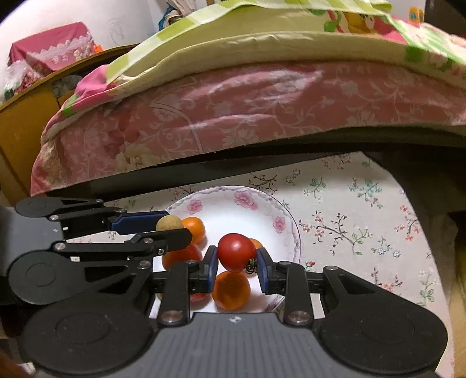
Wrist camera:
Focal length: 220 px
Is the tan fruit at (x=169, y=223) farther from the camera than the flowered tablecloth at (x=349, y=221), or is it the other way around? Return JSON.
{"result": "flowered tablecloth"}

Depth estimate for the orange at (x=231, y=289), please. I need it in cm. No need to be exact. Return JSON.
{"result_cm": 17}

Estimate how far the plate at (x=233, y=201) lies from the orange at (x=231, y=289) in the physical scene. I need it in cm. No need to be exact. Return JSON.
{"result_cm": 12}

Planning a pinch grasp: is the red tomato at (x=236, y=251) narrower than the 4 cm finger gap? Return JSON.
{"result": true}

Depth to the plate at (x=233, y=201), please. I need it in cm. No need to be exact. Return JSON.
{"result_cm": 27}

